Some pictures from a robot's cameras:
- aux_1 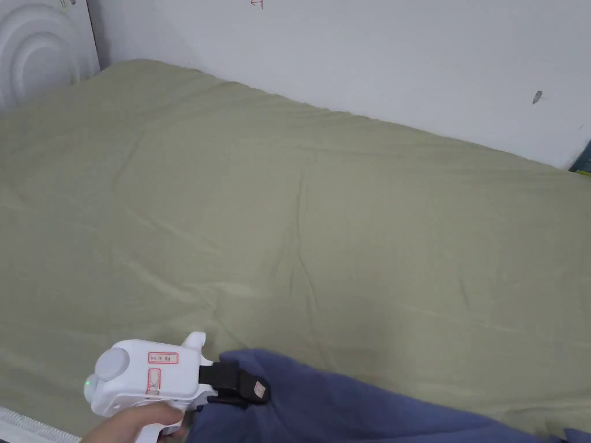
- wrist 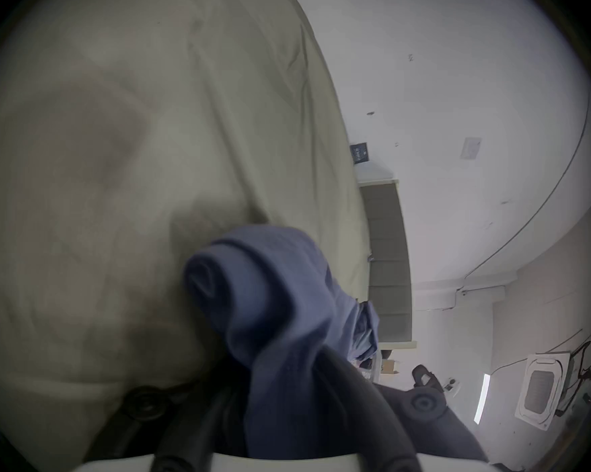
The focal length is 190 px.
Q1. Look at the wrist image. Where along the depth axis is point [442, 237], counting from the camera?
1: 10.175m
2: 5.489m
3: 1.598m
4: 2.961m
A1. 3

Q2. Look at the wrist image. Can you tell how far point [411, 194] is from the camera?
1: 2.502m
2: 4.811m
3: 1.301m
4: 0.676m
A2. 3

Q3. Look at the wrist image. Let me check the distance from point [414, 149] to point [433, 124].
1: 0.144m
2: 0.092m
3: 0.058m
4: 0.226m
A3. 4

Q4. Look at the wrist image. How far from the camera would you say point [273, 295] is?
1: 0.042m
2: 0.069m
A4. 2

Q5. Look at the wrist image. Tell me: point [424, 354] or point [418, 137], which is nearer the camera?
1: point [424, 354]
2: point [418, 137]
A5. 2

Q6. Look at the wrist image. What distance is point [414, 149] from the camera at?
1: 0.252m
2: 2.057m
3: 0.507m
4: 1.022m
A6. 4

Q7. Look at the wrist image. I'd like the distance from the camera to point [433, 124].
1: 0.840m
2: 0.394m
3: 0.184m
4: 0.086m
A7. 1

